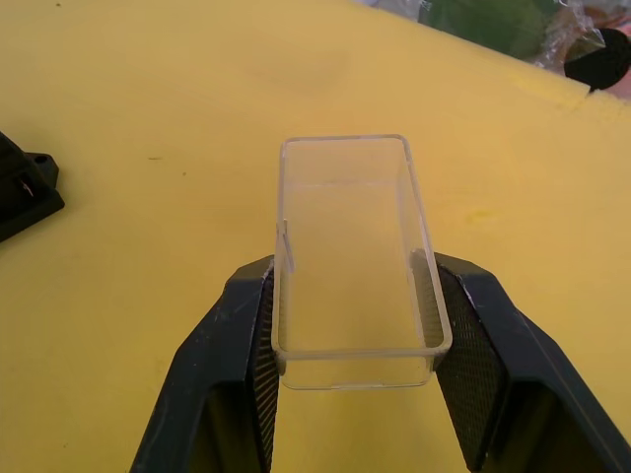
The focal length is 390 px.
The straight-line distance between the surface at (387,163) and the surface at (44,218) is fourteen centimetres.
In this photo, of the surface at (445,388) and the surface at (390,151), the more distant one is the surface at (390,151).
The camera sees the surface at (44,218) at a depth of sixteen centimetres.
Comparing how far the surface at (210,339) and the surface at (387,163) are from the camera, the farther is the surface at (387,163).
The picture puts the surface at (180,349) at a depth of six centimetres.
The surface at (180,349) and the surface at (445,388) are five centimetres apart.
